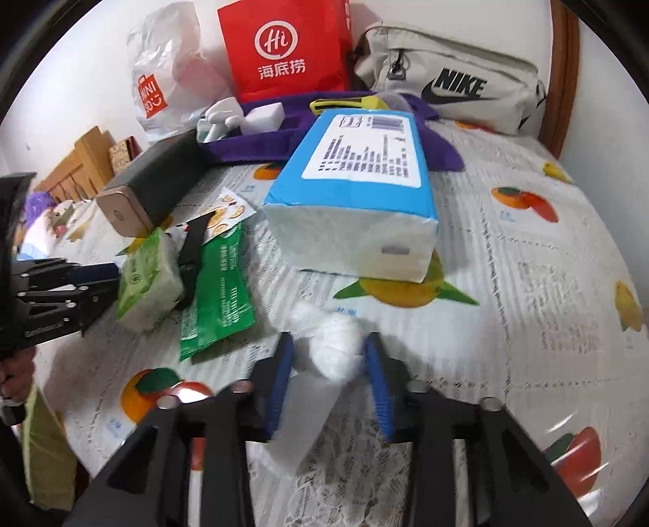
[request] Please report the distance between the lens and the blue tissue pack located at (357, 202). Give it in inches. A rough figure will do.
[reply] The camera is 4in from the blue tissue pack located at (357, 202).
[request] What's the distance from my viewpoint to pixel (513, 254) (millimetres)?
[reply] It's 154mm away.
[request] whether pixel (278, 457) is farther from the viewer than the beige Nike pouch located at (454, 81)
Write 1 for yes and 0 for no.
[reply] 0
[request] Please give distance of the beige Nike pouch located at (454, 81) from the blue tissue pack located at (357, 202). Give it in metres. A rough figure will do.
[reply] ~0.38m
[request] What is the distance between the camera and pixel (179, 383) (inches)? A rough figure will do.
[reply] About 5in from the camera.
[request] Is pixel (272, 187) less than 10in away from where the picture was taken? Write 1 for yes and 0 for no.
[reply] 1
